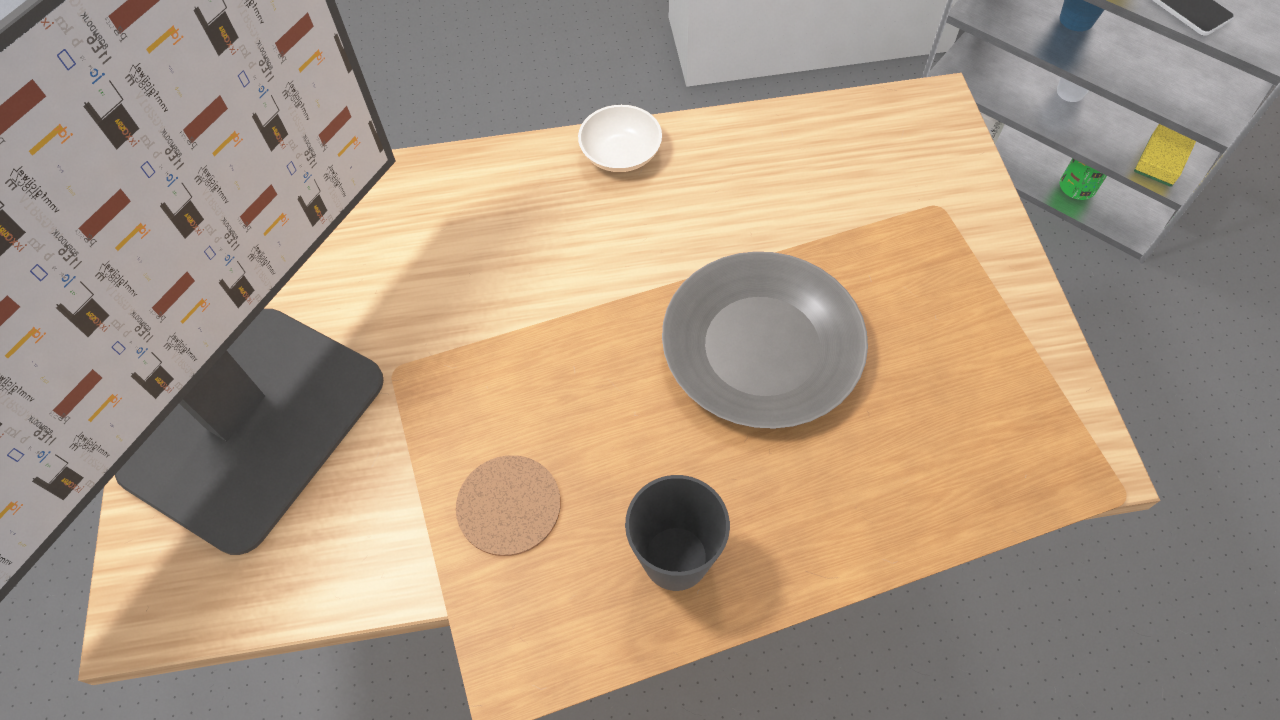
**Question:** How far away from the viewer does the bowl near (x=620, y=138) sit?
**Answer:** 1035 mm

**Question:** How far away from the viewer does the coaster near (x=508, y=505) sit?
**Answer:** 822 mm

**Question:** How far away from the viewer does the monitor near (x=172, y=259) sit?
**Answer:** 685 mm

